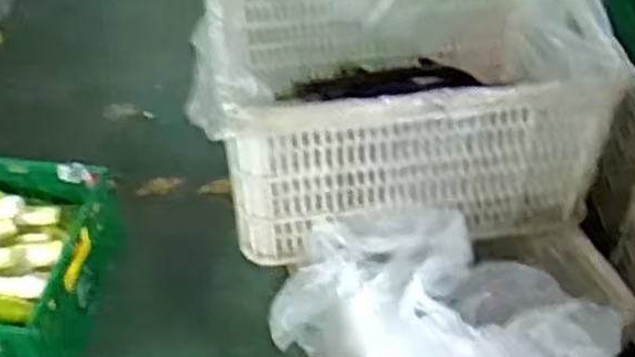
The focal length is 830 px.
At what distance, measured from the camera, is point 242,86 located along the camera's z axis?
118.5 centimetres

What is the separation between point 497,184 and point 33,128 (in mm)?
1444

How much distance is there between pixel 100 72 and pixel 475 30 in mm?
1294

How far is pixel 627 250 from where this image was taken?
158.8 cm

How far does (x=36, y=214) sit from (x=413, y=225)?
791 millimetres

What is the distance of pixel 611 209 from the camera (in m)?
1.74

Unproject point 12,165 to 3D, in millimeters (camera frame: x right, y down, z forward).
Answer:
(-661, -28, 1851)

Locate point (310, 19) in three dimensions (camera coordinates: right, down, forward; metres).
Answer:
(-0.011, -0.295, 1.537)

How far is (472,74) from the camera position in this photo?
1.69 metres

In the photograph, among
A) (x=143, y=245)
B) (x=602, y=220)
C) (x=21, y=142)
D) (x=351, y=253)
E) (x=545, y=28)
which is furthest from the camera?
(x=21, y=142)

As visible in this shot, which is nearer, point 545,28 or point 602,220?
point 545,28

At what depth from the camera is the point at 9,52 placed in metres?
2.54

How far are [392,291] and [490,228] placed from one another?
0.965 ft

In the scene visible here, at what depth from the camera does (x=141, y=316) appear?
2.00m

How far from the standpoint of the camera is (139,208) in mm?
2079

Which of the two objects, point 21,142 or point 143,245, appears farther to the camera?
point 21,142

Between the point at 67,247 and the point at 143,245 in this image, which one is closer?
the point at 67,247

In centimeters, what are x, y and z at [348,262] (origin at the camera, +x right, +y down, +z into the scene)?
(5.0, 13.4, 131.1)

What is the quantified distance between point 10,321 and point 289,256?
0.52 metres

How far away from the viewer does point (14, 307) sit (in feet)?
4.92

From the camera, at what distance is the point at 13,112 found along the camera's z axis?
7.791 ft

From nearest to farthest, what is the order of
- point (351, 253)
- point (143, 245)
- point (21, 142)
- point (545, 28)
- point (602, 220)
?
point (351, 253) → point (545, 28) → point (602, 220) → point (143, 245) → point (21, 142)

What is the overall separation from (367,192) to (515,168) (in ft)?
0.81
